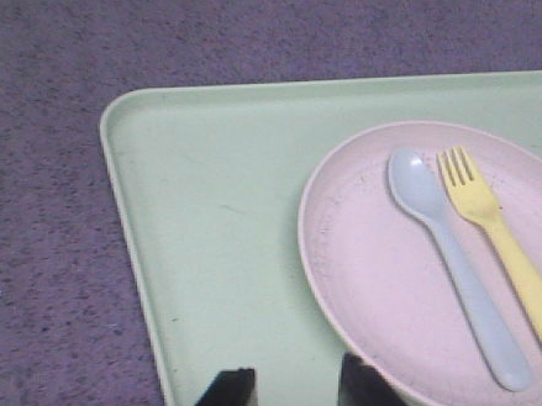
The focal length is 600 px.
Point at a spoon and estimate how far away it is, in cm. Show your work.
Location: (416, 191)
Endpoints: (395, 152), (526, 386)
Apparent size = sqrt((526 - 395)**2 + (386 - 152)**2) = 268 px
Physical size ~ 15.7 cm
Depth = focal length * physical size / apparent size = 600 * 15.7 / 268 = 35.1 cm
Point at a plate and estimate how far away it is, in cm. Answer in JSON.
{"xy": [375, 269], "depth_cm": 33.8}
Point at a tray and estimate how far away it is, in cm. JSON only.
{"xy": [211, 163], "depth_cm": 35.7}
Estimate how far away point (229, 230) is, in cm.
33.4
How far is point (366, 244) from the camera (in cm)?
34.6
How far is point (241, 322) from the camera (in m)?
0.305
